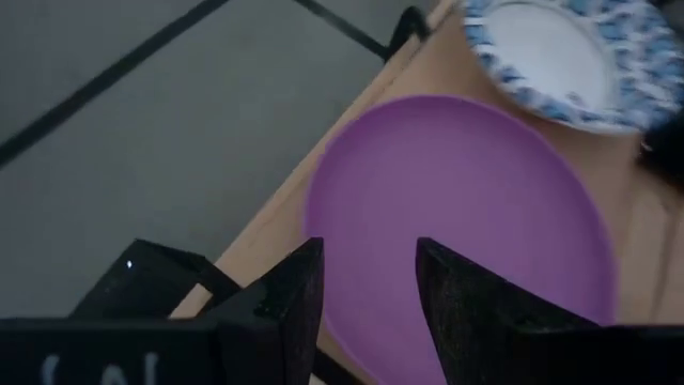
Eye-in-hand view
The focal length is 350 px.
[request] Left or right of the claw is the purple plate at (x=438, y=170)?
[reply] Right.
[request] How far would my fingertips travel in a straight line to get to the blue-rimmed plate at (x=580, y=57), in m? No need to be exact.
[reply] About 0.30 m.
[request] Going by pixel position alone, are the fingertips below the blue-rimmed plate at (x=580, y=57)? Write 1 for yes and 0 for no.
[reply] 1.
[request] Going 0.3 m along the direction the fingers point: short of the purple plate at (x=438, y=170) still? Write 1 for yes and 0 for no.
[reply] 0
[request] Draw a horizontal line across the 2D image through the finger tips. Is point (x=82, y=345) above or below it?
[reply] Below.
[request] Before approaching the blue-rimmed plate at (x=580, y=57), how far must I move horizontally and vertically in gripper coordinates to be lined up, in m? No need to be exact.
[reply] Right by 0.19 m / up by 0.07 m.
